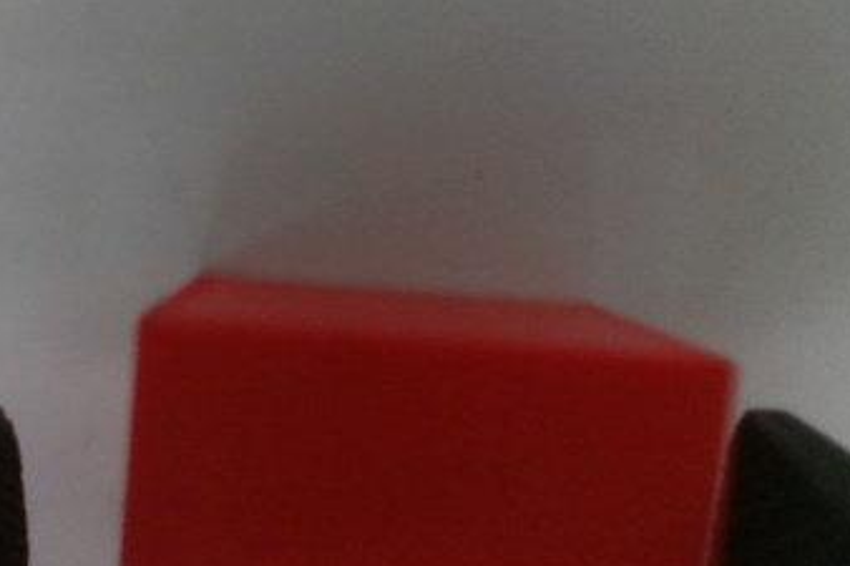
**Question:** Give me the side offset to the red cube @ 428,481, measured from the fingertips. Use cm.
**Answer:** Right by 0.6 centimetres

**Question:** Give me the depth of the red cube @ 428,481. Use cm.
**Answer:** Approx. 10.5 centimetres

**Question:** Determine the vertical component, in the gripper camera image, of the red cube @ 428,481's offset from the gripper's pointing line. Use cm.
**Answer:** Up by 1.2 centimetres

